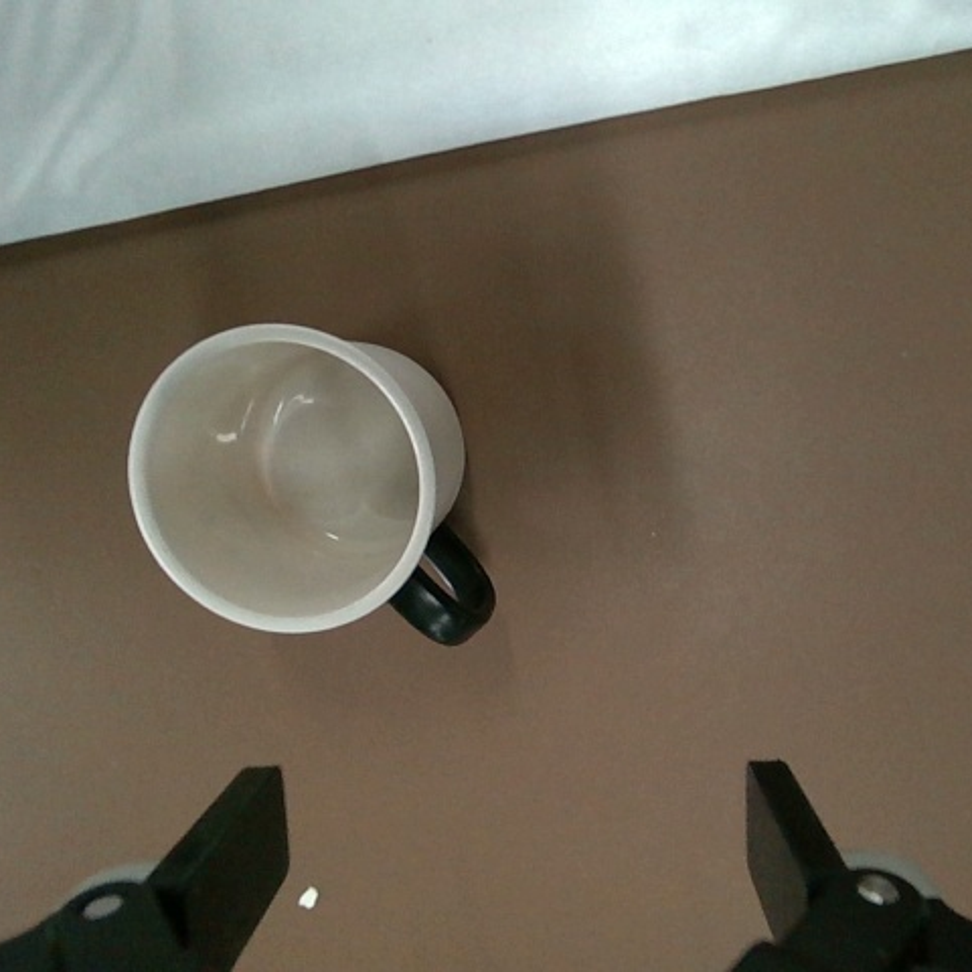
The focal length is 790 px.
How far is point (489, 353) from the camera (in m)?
0.32
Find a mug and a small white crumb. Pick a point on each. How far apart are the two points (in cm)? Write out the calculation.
Mug: pixel (292, 474), depth ≈ 32.3 cm
Small white crumb: pixel (304, 898), depth ≈ 35.2 cm
Gap in the image plane ≈ 19.1 cm
Depth gap = 35.2 - 32.3 = 2.9 cm
Distance = sqrt(gap in the image plane^2 + depth gap^2) = sqrt(19.1^2 + 2.9^2) = 19.3 cm
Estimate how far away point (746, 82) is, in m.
0.30
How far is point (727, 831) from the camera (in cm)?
34.2
